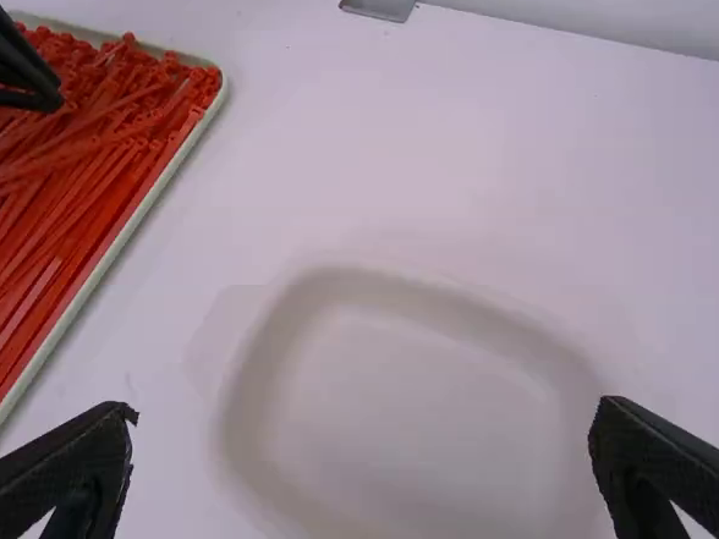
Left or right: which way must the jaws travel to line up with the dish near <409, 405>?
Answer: right
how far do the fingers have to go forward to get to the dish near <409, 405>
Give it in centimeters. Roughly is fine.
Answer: approximately 13 cm
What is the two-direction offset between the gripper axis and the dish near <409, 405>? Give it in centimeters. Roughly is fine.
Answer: 3 cm to the right, then 12 cm down
